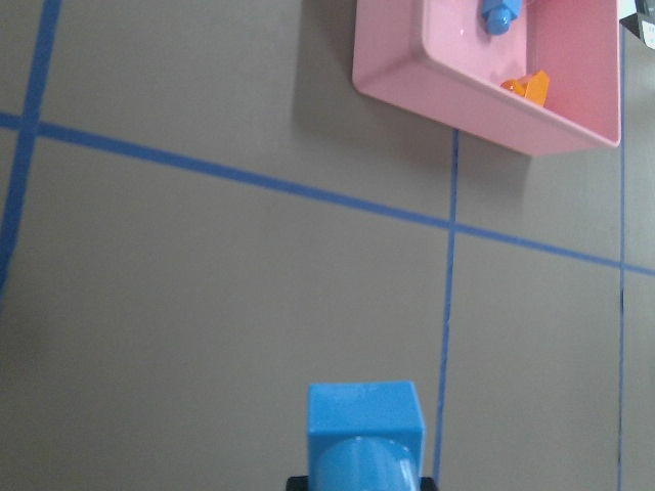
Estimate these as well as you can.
Which one is more distant from the lens: point 332,35 or point 80,115?
Answer:
point 332,35
Find the real distance, not the image one, between point 332,35 and point 215,110. Use centimeters.
Answer:
about 14.9 centimeters
Identify the one closer to the camera: point 442,382 or point 215,110.
Answer:
point 215,110
How far away does point 166,391 sit from the point where this was shot in centimeters?
Answer:
about 35.9 centimeters
depth of point 217,119
Use centimeters.
Answer:
about 39.5 centimeters
From this vantage point, how far off is point 223,467 in centimeters?
Answer:
about 37.9 centimeters
Please give distance of point 80,115 from point 223,467. Use centimeters.
Answer:
about 28.9 centimeters
